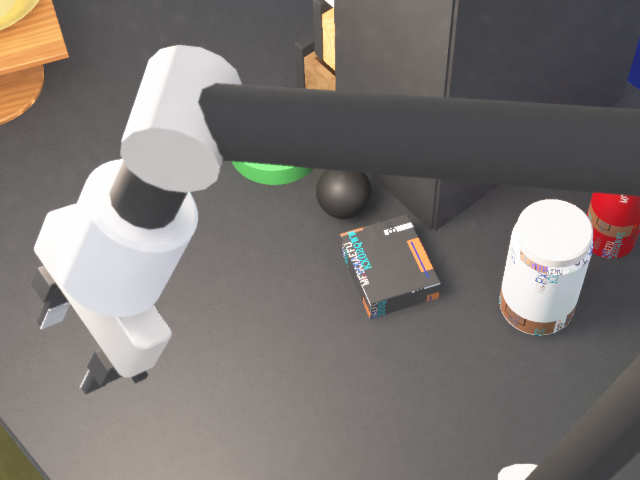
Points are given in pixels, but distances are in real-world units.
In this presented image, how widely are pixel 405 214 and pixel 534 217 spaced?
0.169m

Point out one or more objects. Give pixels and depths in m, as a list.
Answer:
- ball [343, 193]: 1.148 m

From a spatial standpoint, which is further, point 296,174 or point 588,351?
point 296,174

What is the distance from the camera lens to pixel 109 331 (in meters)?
0.699

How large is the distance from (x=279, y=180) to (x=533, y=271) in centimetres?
31.5

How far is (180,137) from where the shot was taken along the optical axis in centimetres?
57.5

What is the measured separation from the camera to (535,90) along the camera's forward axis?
1.118 meters

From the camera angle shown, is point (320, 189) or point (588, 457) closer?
point (588, 457)

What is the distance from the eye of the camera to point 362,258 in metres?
1.128

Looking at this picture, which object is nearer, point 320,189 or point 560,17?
point 560,17

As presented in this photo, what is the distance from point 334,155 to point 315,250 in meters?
0.609

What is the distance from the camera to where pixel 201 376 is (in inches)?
42.98

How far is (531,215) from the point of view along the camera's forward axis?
3.368ft

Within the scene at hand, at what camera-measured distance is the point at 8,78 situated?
130.5 cm

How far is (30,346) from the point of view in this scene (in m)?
1.115

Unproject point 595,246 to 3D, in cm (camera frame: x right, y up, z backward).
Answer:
(27.3, -0.6, -114.5)

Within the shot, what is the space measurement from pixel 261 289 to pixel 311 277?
0.051 m

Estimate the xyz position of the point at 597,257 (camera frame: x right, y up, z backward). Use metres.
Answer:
(0.278, -0.018, -1.157)
